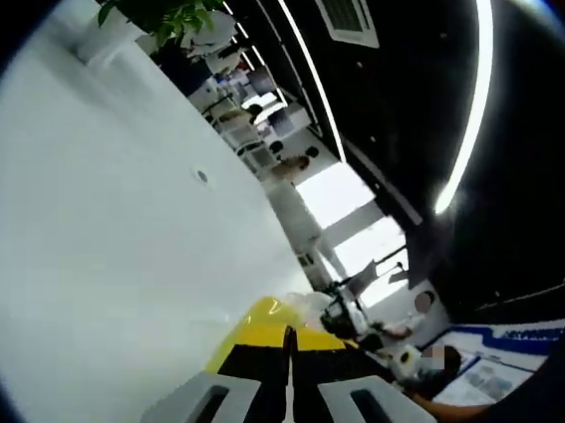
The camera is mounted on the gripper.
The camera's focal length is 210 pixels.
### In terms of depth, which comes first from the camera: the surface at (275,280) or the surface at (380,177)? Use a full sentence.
Looking at the surface at (275,280) and the surface at (380,177), the camera sits closer to the surface at (275,280).

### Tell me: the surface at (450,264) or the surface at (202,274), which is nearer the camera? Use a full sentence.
Of the surface at (450,264) and the surface at (202,274), the one in front from the camera's view is the surface at (202,274).

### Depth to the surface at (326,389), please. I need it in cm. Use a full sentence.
Looking through the camera, the surface at (326,389) is about 4.6 cm away.

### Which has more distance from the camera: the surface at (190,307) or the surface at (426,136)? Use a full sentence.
Comparing how far the surface at (426,136) and the surface at (190,307) are from the camera, the farther is the surface at (426,136).

